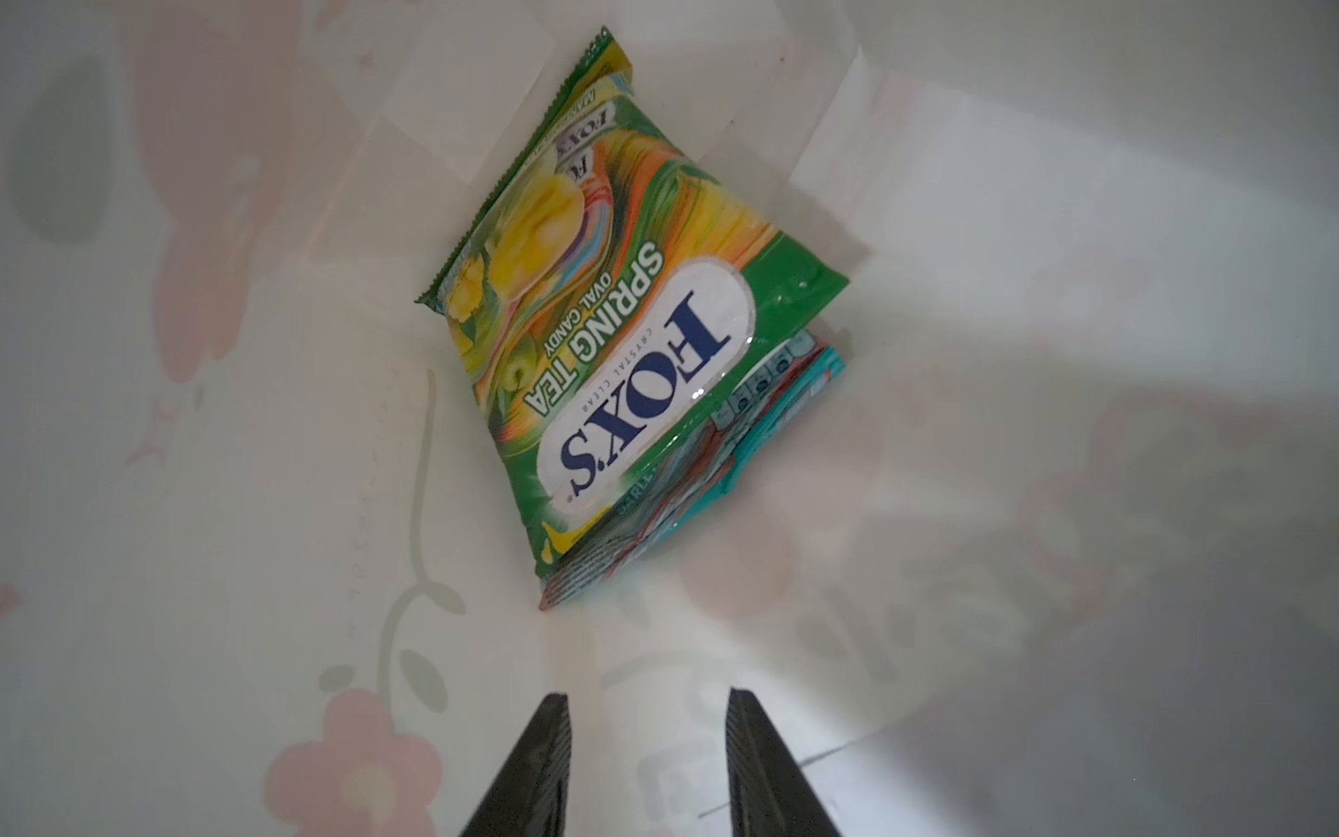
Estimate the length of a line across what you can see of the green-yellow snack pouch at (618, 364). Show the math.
Real span ≈ 16.2 cm
Endpoints: (477, 216), (732, 483)
Apparent span = √((732 − 477)² + (483 − 216)²) = 369 px
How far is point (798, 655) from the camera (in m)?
0.176
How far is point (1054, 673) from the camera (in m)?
0.137
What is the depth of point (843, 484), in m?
0.172
